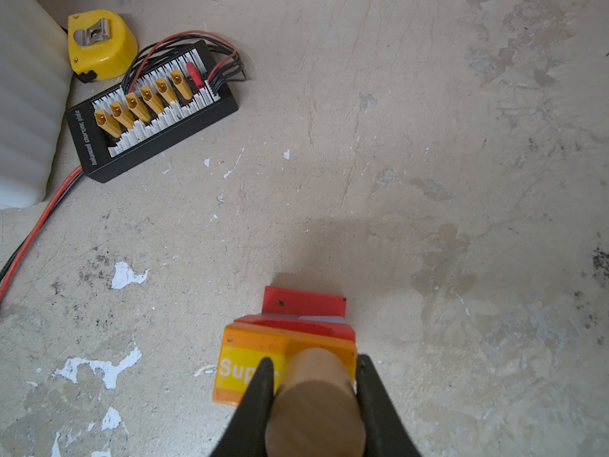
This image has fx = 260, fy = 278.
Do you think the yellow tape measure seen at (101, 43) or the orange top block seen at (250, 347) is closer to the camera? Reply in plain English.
Pretty sure it's the orange top block.
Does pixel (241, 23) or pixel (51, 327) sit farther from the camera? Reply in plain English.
Probably pixel (241, 23).
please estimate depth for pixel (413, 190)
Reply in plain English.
21.0 cm or so.
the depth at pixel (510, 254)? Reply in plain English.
Somewhere near 19.4 cm.
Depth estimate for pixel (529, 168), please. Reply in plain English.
20.6 cm.
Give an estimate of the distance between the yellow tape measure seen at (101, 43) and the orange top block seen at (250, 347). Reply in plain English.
Just about 29.4 cm.
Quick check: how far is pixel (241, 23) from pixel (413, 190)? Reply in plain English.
approx 23.1 cm
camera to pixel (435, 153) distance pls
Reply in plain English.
Roughly 21.6 cm from the viewpoint.
